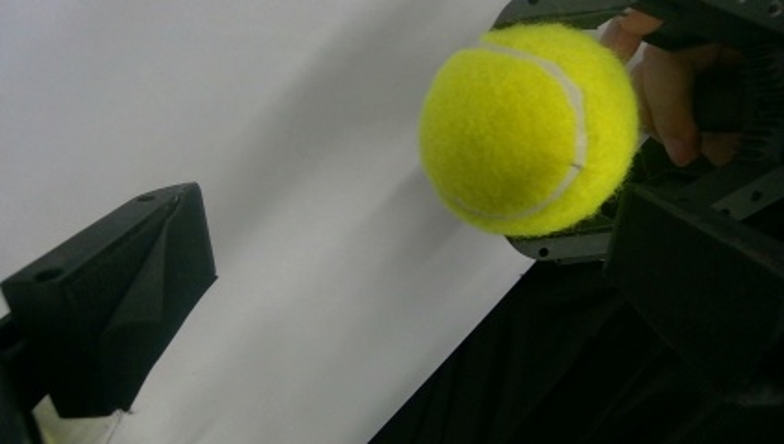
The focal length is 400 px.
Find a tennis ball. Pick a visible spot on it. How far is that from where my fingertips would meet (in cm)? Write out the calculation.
Where the fingertips would meet: pixel (409, 204), depth ~ 10.8 cm
Tennis ball: pixel (529, 121), depth ~ 10.2 cm
Ahead = object depth - fingertip depth = 10.2 - 10.8 = -0.6 cm
Right of the fingertips ~ 3.0 cm
Down from the fingertips ~ -2.1 cm
Total distance = sqrt(ahead**2 + right**2 + down**2) = sqrt((-0.6)**2 + 3.0**2 + (-2.1)**2) = 3.7 cm
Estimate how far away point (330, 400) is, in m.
0.238
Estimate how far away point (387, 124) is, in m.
0.210
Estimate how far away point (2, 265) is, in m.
0.178
